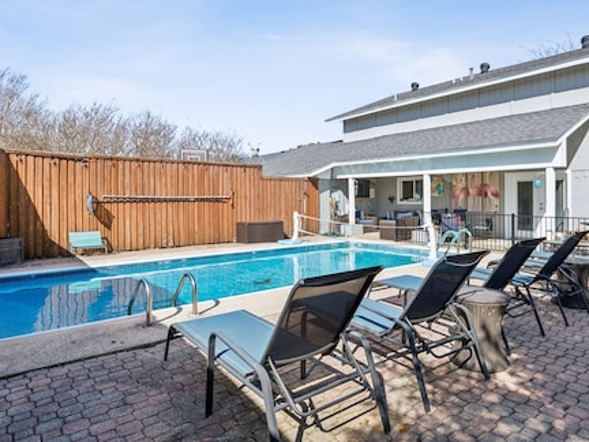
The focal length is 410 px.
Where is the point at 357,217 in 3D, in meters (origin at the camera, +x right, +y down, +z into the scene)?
(2.92, -0.17, 18.55)

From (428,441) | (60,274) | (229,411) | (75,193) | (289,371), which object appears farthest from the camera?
(75,193)

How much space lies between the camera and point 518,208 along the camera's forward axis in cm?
1432

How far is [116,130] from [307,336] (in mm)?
22204

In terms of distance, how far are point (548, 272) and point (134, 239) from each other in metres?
11.8

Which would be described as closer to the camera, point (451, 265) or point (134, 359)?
point (451, 265)

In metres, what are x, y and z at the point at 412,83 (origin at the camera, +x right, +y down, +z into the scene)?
(6.19, -7.16, 20.70)

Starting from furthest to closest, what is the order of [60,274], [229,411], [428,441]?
[60,274] > [229,411] > [428,441]

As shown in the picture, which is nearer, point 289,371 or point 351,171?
point 289,371

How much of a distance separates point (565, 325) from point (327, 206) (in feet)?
41.9

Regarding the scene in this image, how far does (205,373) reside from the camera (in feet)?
13.5

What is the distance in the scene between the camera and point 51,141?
20142 millimetres

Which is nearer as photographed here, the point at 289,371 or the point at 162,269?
the point at 289,371

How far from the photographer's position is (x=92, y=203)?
1283 cm

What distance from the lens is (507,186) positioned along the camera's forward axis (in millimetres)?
14666

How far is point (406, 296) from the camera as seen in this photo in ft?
15.6

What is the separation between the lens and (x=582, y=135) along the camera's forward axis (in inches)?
456

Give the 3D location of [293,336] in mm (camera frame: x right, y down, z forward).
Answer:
(10, 771, 2865)

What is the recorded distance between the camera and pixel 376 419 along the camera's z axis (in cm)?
314

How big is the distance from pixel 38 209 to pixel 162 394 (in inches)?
408

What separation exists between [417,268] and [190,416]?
21.1 ft

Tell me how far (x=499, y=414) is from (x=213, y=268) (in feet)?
30.7

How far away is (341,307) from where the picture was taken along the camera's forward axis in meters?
2.96
